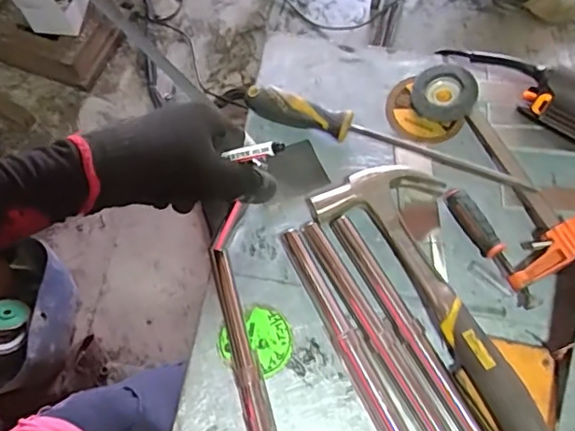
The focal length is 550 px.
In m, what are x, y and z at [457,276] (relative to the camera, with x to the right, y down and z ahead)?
(0.162, 0.058, 0.522)

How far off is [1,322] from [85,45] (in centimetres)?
83.1

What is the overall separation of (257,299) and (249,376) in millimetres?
77

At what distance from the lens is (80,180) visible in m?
0.397

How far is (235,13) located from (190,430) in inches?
62.72

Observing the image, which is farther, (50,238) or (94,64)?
(94,64)

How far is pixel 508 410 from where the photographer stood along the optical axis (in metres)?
0.438

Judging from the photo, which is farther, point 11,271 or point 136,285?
point 136,285

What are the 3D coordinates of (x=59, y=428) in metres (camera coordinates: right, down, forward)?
(-0.181, 0.169, 0.437)

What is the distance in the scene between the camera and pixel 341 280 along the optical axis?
0.511 m

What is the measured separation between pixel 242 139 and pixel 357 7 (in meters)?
1.499

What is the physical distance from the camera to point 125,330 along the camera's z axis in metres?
1.400

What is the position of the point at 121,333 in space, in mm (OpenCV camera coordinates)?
(-420, 300, 1398)

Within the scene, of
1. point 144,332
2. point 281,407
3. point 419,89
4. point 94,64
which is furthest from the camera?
point 94,64

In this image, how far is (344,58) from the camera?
61.6 cm

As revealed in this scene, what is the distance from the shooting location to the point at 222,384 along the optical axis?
19.21 inches

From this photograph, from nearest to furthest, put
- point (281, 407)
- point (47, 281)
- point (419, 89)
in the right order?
point (281, 407)
point (419, 89)
point (47, 281)

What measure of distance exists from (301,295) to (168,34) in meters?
1.435

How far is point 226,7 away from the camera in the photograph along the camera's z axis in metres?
1.812

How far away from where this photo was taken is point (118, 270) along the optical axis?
4.673 ft

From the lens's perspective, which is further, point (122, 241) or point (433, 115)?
point (122, 241)

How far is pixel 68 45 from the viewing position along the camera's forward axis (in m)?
1.596

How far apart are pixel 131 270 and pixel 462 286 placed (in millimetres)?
1074
